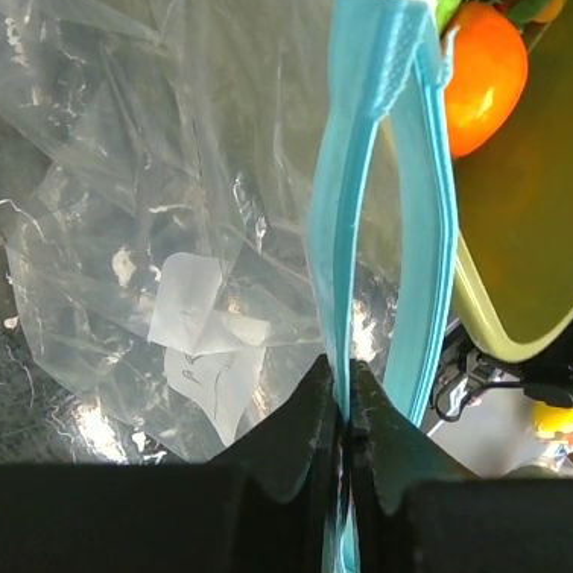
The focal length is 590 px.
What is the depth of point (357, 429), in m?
0.097
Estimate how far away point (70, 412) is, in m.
0.298
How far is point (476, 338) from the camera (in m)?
0.226
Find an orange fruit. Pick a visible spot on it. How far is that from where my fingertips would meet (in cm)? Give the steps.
Where the fingertips would meet: pixel (344, 368), depth ≈ 14.9 cm
Orange fruit: pixel (482, 91), depth ≈ 29.9 cm
Forward = object depth - fingertip depth = 29.9 - 14.9 = 15.0 cm
Right of the fingertips ≈ 6.8 cm
Down from the fingertips ≈ -12.0 cm
Total distance = √(forward² + right² + down²) = √(15.0² + 6.8² + (-12.0)²) = 20.4 cm
